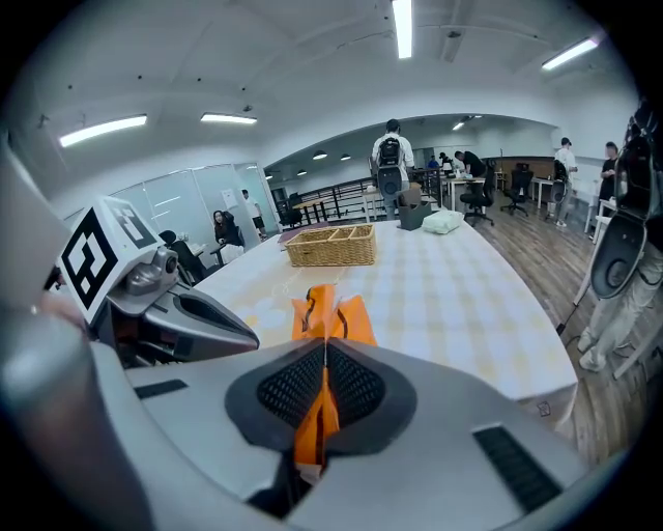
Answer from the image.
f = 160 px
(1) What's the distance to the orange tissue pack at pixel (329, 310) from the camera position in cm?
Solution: 12 cm.
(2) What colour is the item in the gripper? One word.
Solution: Orange
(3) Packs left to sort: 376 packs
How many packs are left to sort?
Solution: 376 packs
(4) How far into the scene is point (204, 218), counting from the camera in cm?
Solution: Close to 284 cm.
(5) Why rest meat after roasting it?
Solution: Resting lets the juices settle back through the meat, so less runs out when it is carved.
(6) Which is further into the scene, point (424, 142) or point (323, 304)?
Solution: Point (424, 142) lies farther out.
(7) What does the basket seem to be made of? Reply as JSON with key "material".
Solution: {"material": "wicker"}
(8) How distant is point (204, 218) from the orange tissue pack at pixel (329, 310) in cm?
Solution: 401 cm
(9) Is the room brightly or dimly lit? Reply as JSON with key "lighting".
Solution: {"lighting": "bright"}
